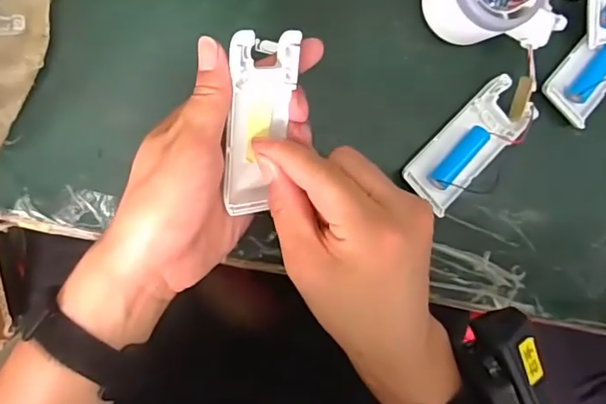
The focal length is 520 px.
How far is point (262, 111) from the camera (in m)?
0.282
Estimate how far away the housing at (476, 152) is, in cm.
34.7
